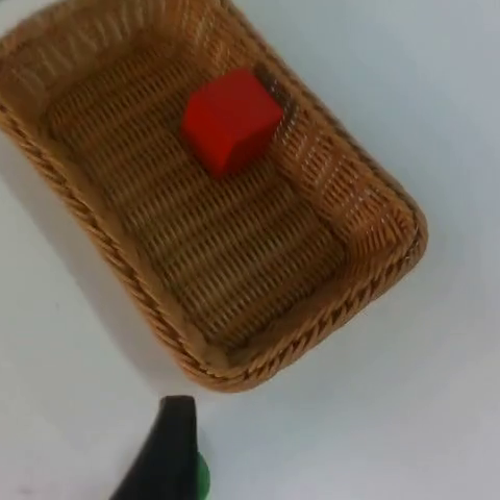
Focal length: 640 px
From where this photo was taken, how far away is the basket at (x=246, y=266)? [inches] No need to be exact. Estimated at 18 in.
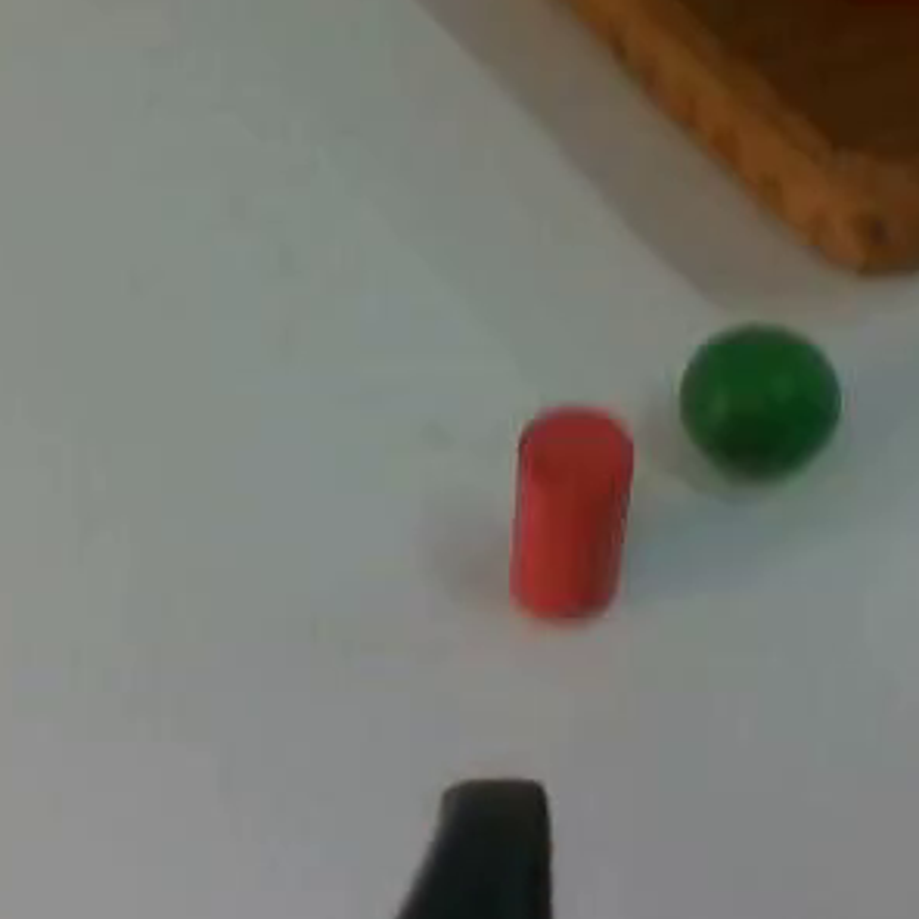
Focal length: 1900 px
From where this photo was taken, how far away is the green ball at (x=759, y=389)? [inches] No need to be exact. Estimated at 21 in.
